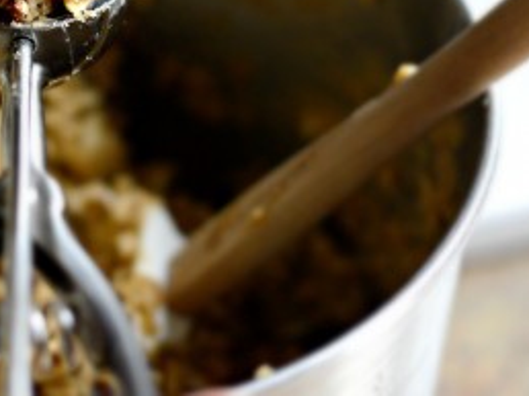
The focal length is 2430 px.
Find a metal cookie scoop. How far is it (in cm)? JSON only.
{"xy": [13, 230], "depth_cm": 46.1}
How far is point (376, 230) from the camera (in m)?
0.593
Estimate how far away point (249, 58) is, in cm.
62.7
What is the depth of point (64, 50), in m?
0.489
